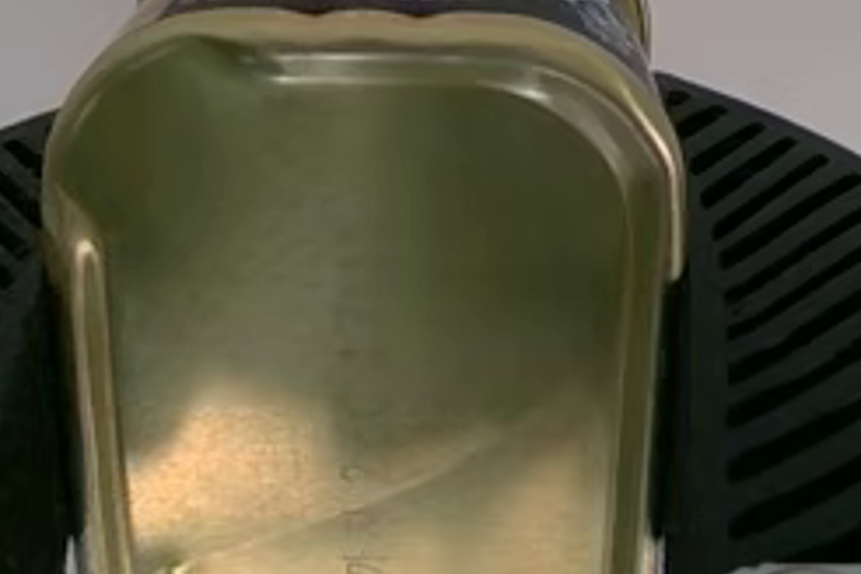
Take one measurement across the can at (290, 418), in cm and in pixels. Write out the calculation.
Actual span ≈ 4.5 cm
Endpoints: (75, 418), (652, 418)
Apparent span = 652 - 75 = 577 px
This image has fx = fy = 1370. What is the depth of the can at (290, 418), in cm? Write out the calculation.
Distance from the camera = focal length * actual span / apparent span = 1370 * 4.5 / 577 = 10.7 cm
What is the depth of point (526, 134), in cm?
9.8
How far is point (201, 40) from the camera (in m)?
0.098
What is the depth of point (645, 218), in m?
0.100
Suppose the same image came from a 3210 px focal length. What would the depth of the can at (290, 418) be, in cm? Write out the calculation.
Distance from the camera = focal length * actual span / apparent span = 3210 * 4.5 / 577 = 25.0 cm
